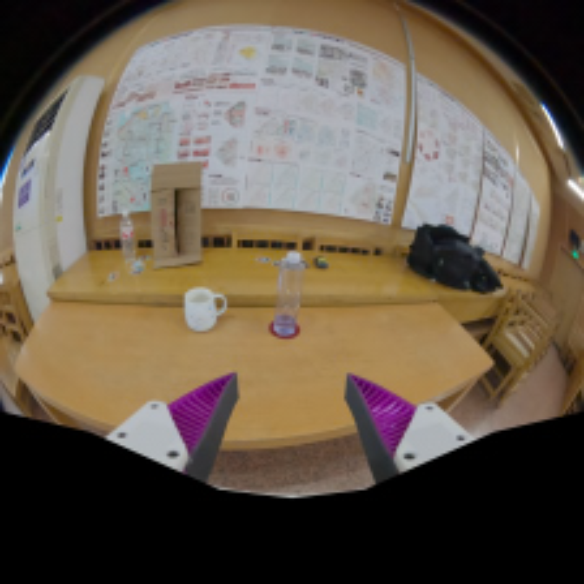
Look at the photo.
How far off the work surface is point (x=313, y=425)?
0.000 m.
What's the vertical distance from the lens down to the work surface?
0.427 m.
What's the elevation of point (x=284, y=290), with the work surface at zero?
0.144 m.
